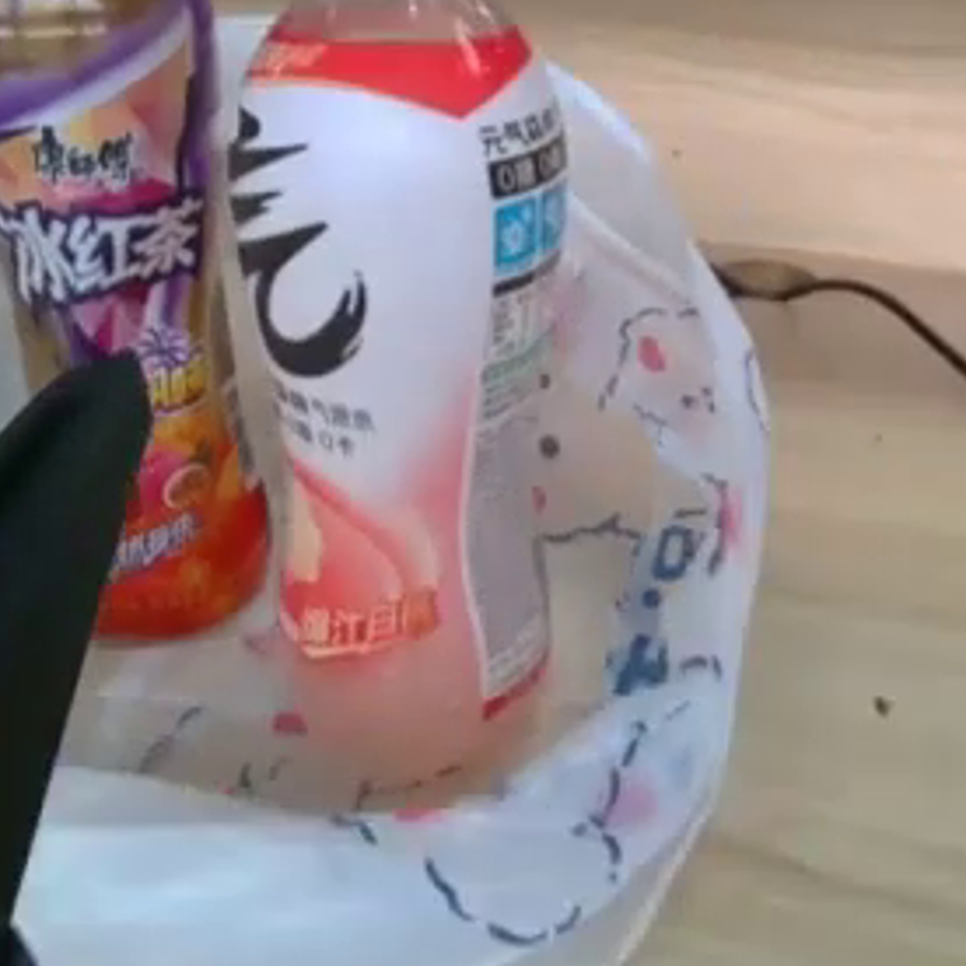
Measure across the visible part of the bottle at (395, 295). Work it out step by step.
Real span ~ 6.0 cm
Endpoints: (250, 295), (547, 295)
Span in the image = 547 - 250 = 297 px
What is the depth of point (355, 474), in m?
0.248
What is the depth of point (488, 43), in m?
0.215
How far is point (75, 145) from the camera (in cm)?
26.5
